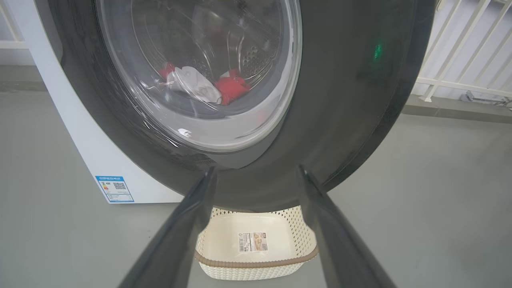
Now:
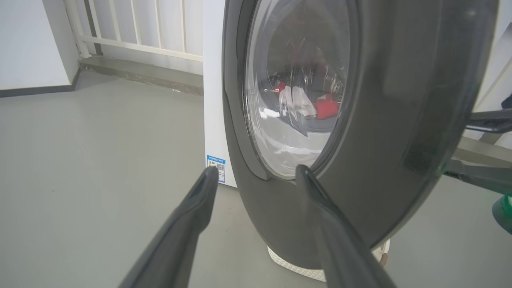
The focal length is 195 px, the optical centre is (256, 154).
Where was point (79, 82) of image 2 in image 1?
out of view
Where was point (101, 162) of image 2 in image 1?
out of view
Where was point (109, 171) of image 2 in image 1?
out of view
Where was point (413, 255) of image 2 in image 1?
[347, 215]
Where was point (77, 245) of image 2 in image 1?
out of view
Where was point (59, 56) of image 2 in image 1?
out of view
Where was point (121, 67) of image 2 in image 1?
out of view
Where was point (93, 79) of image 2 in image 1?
out of view
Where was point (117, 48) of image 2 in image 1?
out of view
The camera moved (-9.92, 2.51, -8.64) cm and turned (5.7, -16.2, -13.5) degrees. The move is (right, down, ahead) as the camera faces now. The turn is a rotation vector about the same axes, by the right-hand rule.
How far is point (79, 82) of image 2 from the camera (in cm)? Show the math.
In image 1: out of view, so can't triangulate
Estimated depth ≈ 138.1 cm
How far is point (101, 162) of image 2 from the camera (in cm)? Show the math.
In image 1: out of view, so can't triangulate
Estimated depth ≈ 77.0 cm
